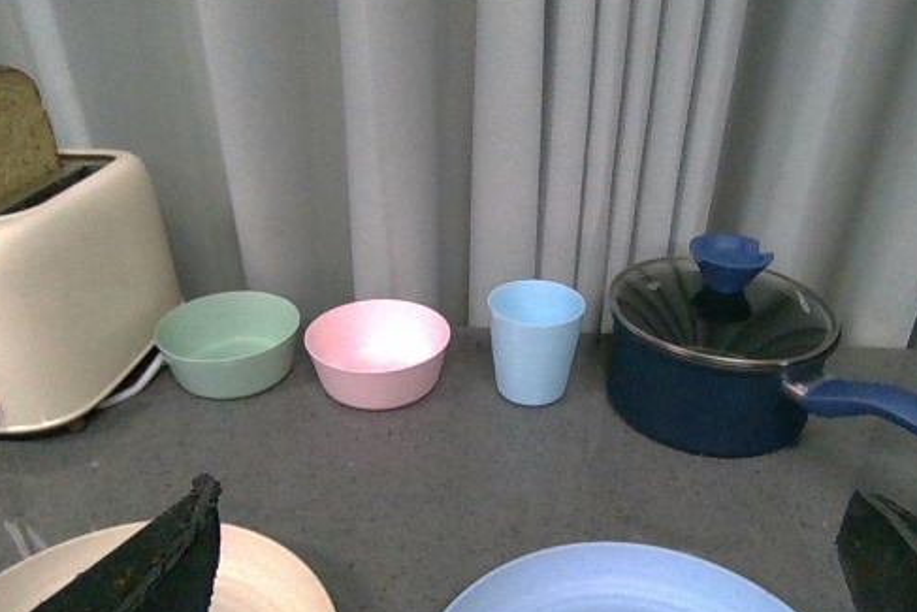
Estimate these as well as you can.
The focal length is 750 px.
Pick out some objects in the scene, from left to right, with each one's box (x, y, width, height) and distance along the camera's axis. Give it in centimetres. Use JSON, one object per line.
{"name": "green bowl", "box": [154, 290, 147, 109], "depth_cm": 65.6}
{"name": "pink bowl", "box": [305, 299, 145, 112], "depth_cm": 64.5}
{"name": "light blue cup", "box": [488, 279, 98, 128], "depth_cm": 61.9}

